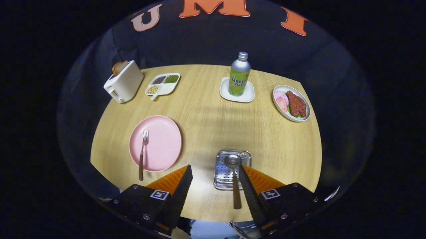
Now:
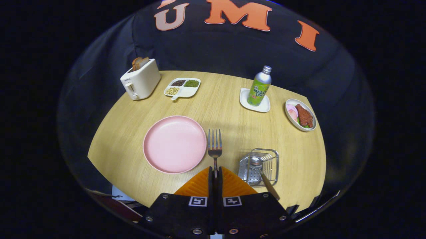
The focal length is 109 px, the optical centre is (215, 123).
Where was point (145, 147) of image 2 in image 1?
[131, 149]
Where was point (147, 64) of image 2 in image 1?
[125, 68]
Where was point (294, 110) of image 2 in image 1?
[284, 98]
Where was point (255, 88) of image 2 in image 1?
[232, 78]
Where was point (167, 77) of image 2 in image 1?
[150, 75]
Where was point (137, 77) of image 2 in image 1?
[117, 83]
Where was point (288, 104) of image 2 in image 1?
[276, 91]
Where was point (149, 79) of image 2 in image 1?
[131, 81]
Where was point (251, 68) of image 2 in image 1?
[235, 55]
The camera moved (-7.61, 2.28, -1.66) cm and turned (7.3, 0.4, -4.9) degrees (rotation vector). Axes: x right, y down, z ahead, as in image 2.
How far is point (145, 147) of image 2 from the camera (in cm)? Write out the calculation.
In image 1: (131, 149)
Lens distortion: too large to triangulate
Depth by eye ~ 27.6 cm
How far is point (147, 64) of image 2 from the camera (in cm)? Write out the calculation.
In image 1: (125, 68)
Lens distortion: too large to triangulate
Depth by eye ~ 34.3 cm
